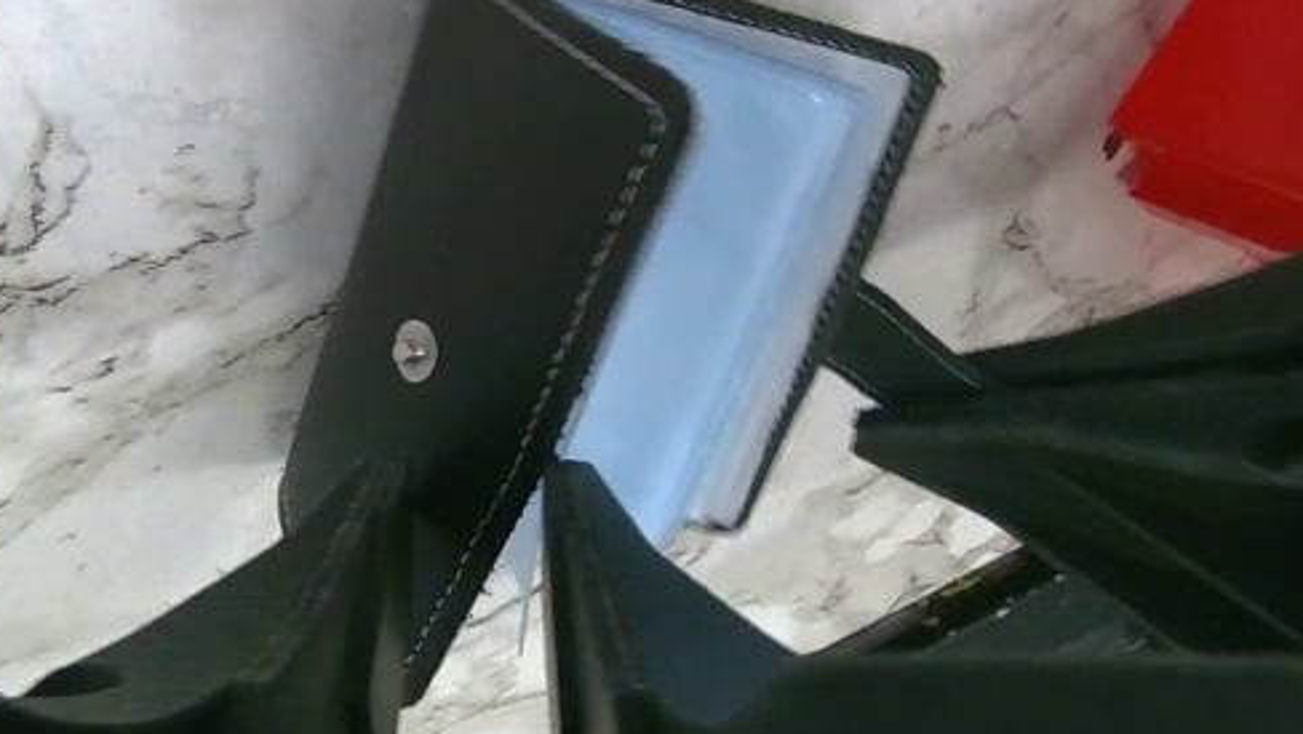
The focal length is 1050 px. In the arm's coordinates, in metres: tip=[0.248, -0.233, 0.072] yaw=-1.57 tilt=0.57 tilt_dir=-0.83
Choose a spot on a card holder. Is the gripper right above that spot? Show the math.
Card holder: at (636, 177)
Spot straight below the gripper: (476, 481)
Error right in the image ≈ 0.015 m
Error up in the image ≈ 0.048 m
Image right, in the arm's axes = (cos(yaw), sin(yaw)) = (cos(-1.57), sin(-1.57)) = (0.001, -1.000)
Image up, in the arm's axes = (-sin(yaw), cos(yaw)) = (1.000, 0.001)
Move = error right · image right + error up · image up = 0.015 · (0.001, -1.000) + 0.048 · (1.000, 0.001) = (0.048, -0.015) m
New position = tip + move = (0.248, -0.233) + (0.048, -0.015) = (0.296, -0.248) m
Distance to move = √(0.048² + (-0.015)²) = 0.050 m
Lined up (within 0.02 m)? 0.050 ≥ 0.02, so no
